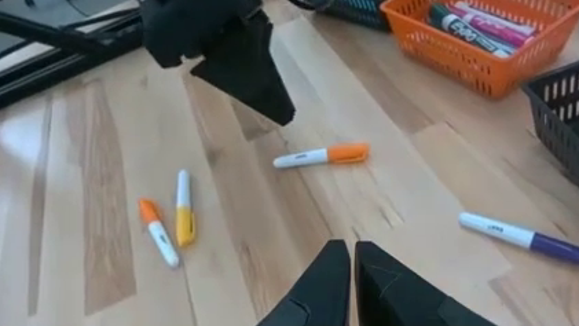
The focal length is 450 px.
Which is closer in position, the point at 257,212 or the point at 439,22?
the point at 257,212

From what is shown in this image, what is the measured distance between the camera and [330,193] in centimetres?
37.9

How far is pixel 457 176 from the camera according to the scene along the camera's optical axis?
352 mm

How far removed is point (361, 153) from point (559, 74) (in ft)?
0.53

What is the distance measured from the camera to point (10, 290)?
407 millimetres

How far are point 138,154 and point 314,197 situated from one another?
0.21 meters

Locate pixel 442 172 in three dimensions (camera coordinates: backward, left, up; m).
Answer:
(-0.359, -0.125, -0.008)

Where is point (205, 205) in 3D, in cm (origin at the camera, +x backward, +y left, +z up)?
(-40.9, 7.6, -3.9)

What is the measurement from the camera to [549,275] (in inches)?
11.07

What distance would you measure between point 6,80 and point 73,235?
0.36 meters

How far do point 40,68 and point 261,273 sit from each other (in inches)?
20.13

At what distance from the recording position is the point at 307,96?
0.47 metres

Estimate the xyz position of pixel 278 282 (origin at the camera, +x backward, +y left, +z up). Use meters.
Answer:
(-0.335, 0.008, -0.091)

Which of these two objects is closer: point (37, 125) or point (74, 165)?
point (74, 165)

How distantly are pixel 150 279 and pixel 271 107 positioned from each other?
175 millimetres

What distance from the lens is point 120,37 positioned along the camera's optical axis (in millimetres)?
638

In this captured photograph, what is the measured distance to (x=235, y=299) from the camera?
0.34 m

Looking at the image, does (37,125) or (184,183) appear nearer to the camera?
(184,183)

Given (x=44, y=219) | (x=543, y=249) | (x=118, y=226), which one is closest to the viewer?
(x=543, y=249)

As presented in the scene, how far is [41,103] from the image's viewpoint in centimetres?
62.2

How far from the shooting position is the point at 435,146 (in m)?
0.38

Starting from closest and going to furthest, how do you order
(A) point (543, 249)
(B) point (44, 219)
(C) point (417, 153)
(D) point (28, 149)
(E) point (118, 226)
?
(A) point (543, 249)
(C) point (417, 153)
(E) point (118, 226)
(B) point (44, 219)
(D) point (28, 149)

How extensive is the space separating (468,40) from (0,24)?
55.4 centimetres
